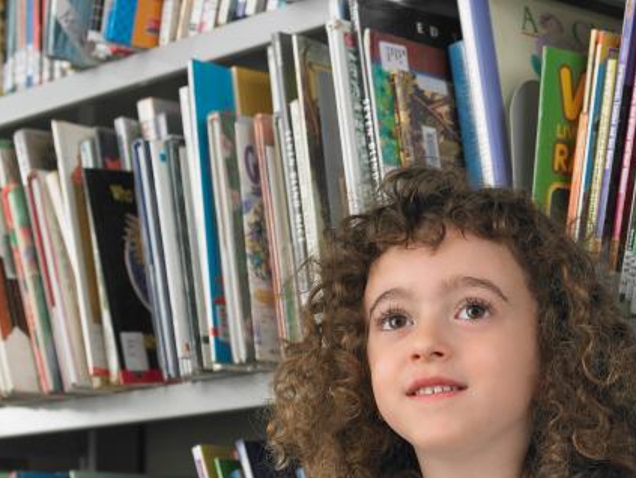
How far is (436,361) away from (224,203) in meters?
0.40

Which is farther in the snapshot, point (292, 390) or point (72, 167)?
point (72, 167)

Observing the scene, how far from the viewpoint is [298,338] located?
1434 millimetres

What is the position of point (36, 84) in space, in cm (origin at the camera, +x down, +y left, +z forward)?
(-18, 33, 185)

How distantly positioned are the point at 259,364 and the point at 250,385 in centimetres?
4

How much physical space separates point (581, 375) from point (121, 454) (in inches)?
41.2

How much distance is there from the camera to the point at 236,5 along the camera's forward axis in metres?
1.60

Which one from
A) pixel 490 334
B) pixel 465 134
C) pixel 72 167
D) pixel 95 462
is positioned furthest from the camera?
pixel 95 462

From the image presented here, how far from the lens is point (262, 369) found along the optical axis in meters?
1.48

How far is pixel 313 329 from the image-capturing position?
1.35 meters

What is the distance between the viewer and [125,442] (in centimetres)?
210

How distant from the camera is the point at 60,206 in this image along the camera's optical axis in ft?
5.58

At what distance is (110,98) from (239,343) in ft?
1.44

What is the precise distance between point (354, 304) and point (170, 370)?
321 millimetres

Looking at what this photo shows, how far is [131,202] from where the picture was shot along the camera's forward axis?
5.41 ft

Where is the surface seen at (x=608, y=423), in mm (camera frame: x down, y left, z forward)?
(140, -221, 1160)

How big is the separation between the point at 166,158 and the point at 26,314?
0.31m

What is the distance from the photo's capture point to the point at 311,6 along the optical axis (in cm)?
149

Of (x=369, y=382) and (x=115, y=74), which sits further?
(x=115, y=74)

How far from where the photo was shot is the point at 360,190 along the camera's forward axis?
135 cm

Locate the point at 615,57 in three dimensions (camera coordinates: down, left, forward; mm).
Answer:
(-151, -247, 1276)

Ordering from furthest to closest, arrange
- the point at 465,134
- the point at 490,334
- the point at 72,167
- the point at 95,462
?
the point at 95,462 > the point at 72,167 > the point at 465,134 > the point at 490,334

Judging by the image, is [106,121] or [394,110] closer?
[394,110]
